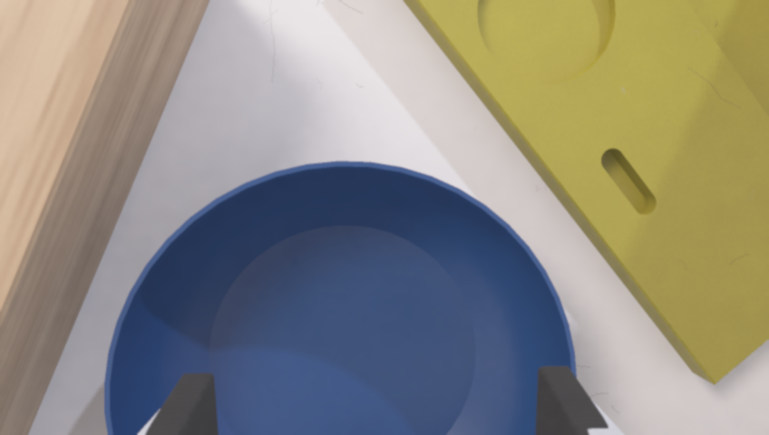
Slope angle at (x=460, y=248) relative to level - 45 deg
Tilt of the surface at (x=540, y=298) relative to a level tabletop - 77 deg
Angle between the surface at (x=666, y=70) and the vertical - 90 deg
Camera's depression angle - 83 deg
